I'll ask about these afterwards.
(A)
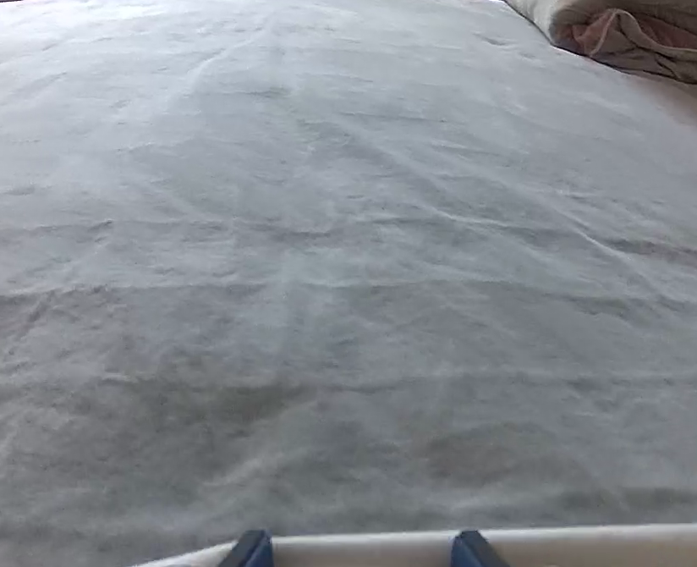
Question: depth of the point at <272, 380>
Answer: 22.0 centimetres

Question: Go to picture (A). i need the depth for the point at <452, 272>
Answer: 29.2 centimetres

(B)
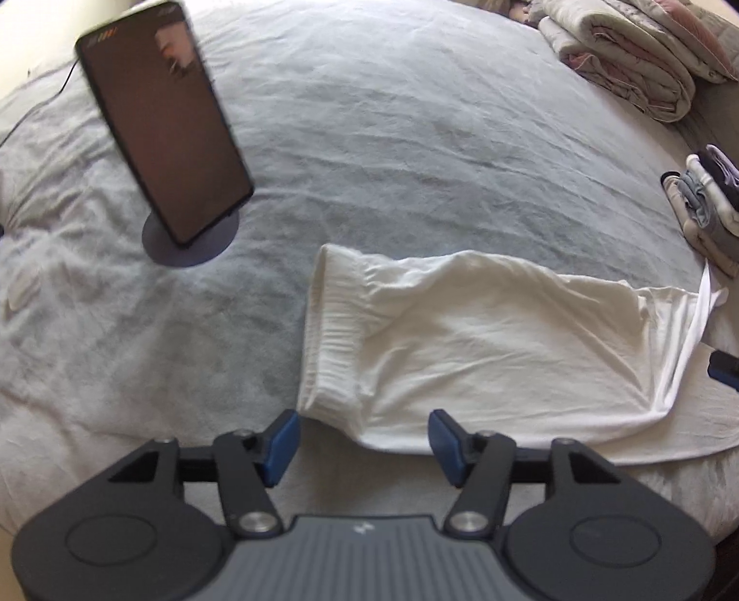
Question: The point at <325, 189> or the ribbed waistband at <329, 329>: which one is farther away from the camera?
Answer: the point at <325, 189>

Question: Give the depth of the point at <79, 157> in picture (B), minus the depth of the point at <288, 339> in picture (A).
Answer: 5.8 centimetres

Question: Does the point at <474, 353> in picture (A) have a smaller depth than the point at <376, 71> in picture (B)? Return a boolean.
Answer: true

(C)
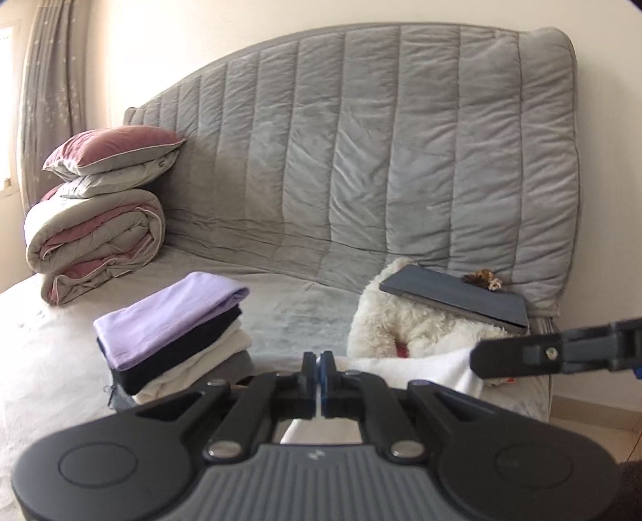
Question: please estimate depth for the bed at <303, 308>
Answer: 63.2 centimetres

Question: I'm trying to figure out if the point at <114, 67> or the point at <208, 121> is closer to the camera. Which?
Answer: the point at <208, 121>

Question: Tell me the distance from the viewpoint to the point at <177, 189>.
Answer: 102.3 centimetres

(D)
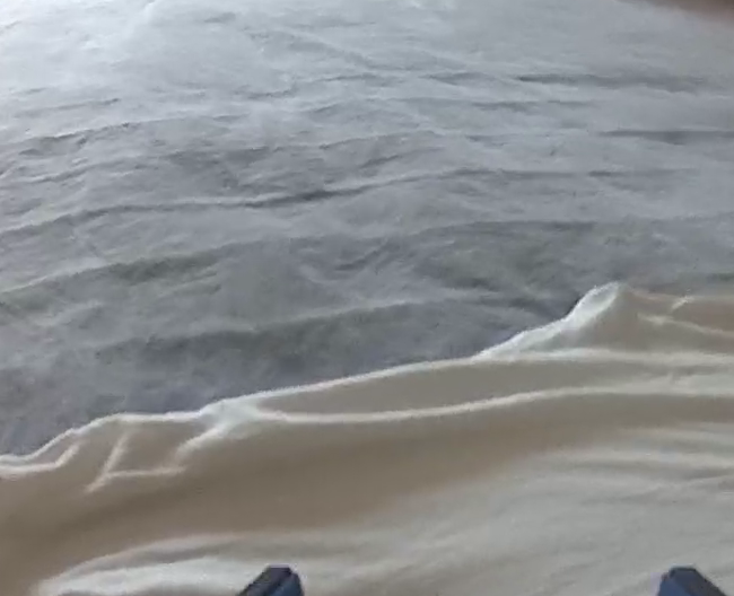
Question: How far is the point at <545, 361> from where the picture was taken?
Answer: 25.9 centimetres

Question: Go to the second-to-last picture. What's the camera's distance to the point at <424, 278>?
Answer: 55.0 centimetres

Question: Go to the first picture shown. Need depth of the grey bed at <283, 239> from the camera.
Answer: 30.3 centimetres

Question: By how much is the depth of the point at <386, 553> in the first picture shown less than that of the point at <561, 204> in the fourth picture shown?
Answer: 23.8 centimetres

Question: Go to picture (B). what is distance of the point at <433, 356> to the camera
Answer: 23.7 centimetres

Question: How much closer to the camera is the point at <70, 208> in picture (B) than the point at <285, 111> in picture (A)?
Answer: 20.9 centimetres

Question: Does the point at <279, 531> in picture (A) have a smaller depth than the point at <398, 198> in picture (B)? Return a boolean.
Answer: true

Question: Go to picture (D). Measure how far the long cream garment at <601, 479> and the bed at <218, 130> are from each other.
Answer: 33.0 centimetres

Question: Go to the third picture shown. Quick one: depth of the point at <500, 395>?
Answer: 38.0 centimetres

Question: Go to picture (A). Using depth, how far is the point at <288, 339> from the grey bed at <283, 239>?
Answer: 7.7 centimetres

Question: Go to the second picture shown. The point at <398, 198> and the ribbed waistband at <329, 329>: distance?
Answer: 16.1 centimetres

